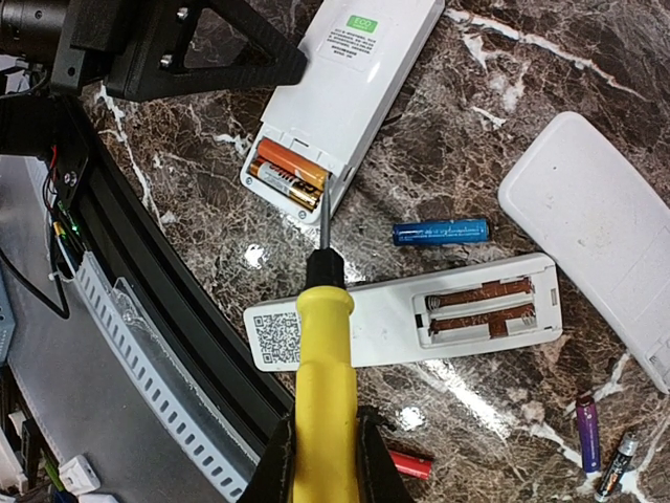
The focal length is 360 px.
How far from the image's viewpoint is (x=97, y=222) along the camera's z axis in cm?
26.3

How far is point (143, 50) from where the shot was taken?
0.117 metres

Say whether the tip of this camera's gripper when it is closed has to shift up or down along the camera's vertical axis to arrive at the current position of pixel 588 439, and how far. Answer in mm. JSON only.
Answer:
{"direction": "down", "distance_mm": 38}

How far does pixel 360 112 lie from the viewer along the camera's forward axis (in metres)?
0.150

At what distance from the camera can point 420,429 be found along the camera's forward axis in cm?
16.8

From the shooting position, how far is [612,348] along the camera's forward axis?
126mm

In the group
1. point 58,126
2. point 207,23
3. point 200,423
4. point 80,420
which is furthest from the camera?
point 80,420

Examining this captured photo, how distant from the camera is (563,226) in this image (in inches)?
4.68

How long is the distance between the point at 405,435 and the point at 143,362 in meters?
0.201

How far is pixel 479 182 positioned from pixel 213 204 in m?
0.149

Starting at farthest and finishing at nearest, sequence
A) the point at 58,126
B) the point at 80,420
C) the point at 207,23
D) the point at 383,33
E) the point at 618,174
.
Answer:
the point at 80,420 → the point at 58,126 → the point at 207,23 → the point at 383,33 → the point at 618,174

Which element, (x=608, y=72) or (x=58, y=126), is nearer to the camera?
(x=608, y=72)

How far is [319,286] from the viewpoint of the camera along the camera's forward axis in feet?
0.364

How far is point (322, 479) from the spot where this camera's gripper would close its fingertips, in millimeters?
27

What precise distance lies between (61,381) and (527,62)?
517mm

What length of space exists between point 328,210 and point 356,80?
6.2cm

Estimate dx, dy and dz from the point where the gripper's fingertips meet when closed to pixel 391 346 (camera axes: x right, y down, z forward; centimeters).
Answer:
(2.8, -1.2, 5.6)

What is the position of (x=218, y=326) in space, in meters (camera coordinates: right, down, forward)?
(-0.067, 0.046, 0.215)

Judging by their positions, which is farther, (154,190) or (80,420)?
(80,420)

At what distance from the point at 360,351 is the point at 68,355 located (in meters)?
0.342

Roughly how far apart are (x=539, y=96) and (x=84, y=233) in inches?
13.77

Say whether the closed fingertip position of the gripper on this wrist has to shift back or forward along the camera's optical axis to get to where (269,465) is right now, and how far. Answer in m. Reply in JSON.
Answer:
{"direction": "back", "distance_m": 0.026}

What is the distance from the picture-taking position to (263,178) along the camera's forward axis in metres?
0.175

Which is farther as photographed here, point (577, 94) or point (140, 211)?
point (140, 211)

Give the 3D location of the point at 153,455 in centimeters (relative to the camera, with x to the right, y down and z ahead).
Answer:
(-15.5, 18.3, 26.3)

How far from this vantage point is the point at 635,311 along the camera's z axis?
0.351ft

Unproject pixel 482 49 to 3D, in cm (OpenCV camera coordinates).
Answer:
(7.4, -9.5, 13.9)
